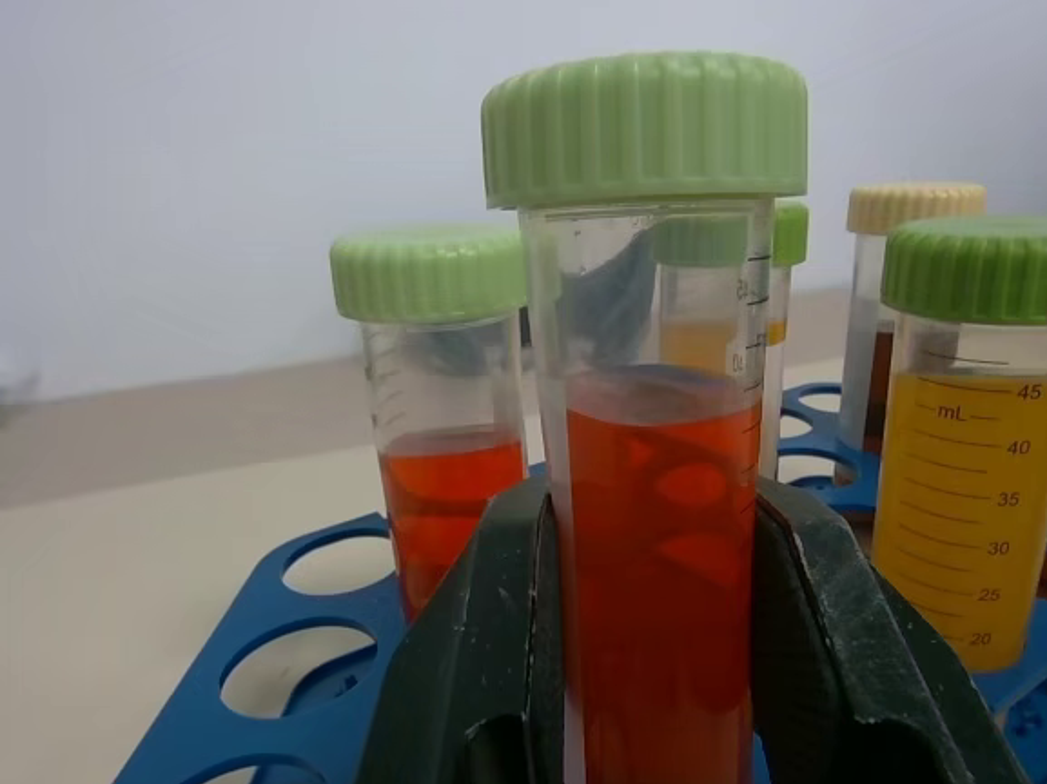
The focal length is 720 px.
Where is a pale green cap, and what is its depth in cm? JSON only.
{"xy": [454, 271], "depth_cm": 12.3}
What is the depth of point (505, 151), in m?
0.07
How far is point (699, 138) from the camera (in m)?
0.06
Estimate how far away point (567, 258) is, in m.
0.07
